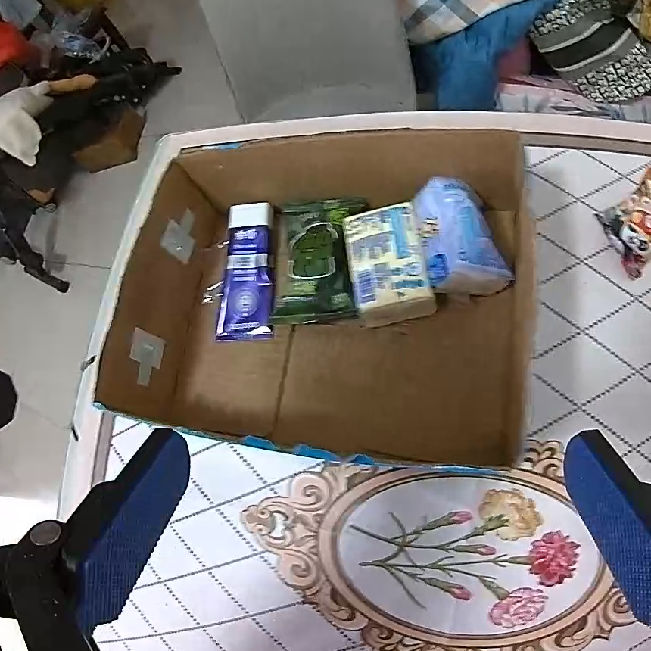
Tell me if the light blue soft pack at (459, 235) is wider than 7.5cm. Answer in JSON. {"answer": false}
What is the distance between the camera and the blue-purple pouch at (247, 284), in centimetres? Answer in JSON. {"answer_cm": 44.8}
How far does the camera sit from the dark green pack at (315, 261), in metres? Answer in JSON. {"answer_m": 0.408}
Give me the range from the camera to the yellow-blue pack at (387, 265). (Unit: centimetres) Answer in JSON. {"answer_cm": 38.3}
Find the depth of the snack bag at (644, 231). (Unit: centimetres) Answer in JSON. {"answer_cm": 36.1}
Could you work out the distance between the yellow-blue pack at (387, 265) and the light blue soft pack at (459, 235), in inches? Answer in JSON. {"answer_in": 2.5}
